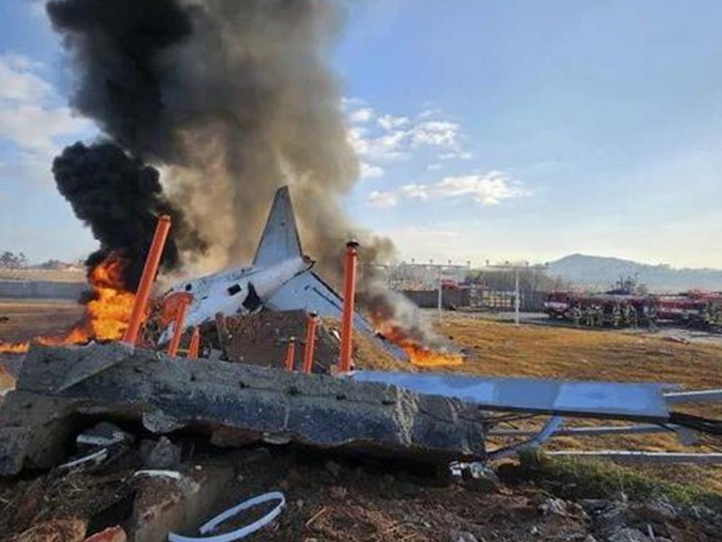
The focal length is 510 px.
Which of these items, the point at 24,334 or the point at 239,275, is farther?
the point at 24,334

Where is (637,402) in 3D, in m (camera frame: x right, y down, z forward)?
(2.09, 0.99, 3.89)

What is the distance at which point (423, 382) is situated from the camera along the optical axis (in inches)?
169

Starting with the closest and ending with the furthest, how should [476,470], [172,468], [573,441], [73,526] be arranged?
[73,526]
[172,468]
[476,470]
[573,441]

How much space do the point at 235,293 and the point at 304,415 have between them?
9.64 metres

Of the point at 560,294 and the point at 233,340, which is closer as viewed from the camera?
the point at 233,340

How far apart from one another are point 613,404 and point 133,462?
3.49 m

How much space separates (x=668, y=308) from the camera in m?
35.9

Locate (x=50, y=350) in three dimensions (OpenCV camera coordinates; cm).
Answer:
(-233, 59, 384)

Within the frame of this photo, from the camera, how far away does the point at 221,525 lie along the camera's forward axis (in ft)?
10.0

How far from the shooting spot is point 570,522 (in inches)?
130

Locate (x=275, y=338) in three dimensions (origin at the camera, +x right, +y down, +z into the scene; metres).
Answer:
(-1.88, 1.47, 11.20)

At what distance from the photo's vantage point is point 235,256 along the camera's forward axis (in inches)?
867

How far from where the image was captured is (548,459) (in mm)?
4709

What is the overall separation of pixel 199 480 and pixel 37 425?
1.33 m

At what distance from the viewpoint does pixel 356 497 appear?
11.2ft

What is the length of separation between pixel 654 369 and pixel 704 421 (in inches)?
572

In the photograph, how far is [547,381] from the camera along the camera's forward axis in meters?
4.16

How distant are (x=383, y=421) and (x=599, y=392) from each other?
5.73ft

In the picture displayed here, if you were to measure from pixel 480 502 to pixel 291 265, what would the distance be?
11774mm

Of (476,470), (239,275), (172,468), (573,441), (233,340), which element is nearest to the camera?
(172,468)

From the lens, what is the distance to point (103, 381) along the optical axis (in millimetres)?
3651

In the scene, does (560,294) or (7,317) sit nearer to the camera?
(7,317)
